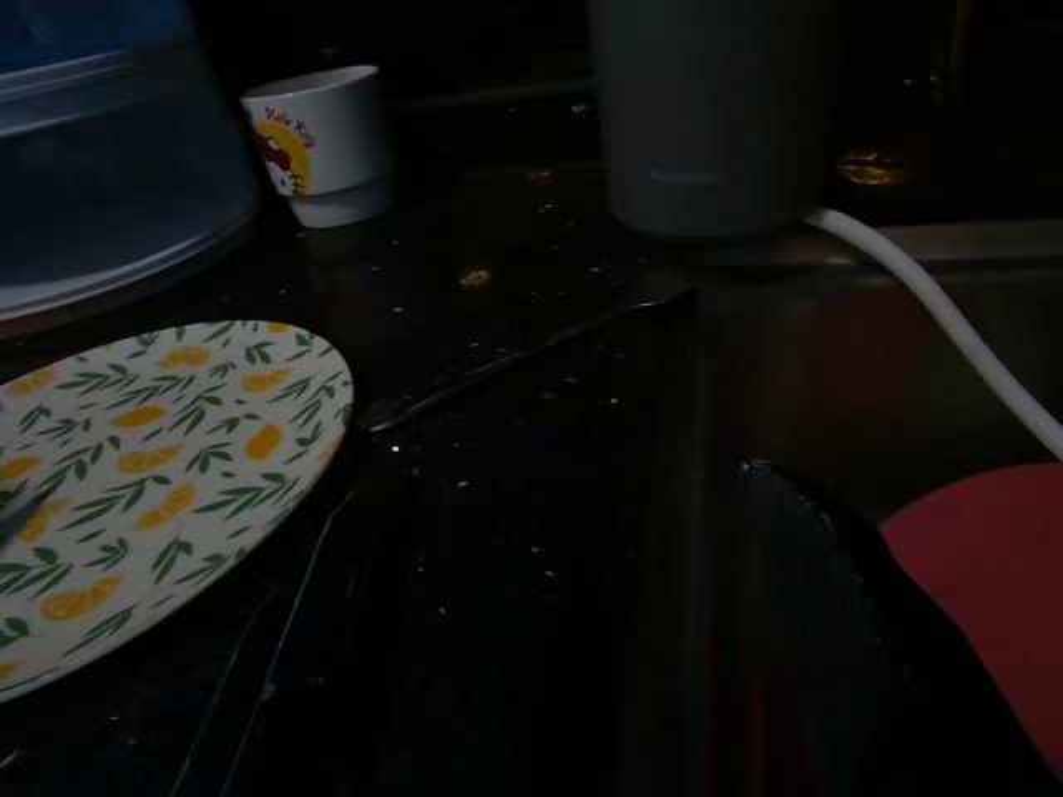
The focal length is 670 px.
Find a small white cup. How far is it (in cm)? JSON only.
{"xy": [319, 123], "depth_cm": 39.7}
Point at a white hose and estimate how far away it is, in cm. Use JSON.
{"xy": [832, 223], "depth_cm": 33.3}
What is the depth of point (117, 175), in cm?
37.9
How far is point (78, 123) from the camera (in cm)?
34.5
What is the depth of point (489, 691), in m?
0.15
